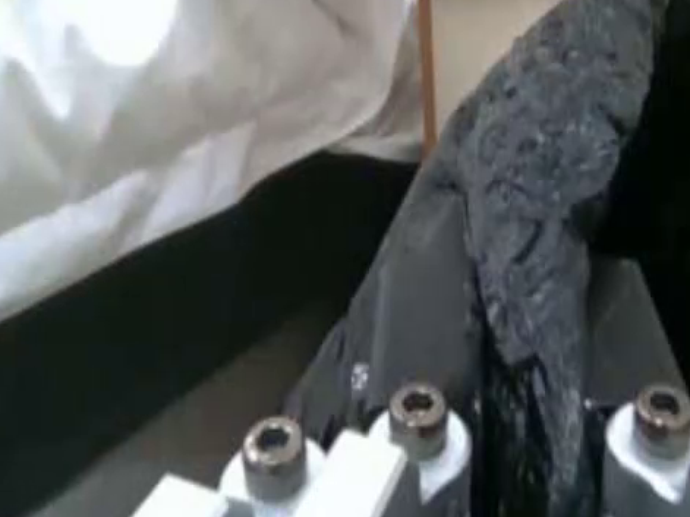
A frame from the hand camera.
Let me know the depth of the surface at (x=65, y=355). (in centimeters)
48.3
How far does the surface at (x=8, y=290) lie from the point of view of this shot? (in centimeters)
39.8
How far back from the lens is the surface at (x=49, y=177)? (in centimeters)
40.4
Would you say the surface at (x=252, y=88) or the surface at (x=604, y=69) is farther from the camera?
surface at (x=252, y=88)
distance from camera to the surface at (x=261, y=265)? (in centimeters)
62.6
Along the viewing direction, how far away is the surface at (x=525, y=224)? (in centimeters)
11.1
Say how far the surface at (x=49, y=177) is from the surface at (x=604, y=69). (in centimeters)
34.4
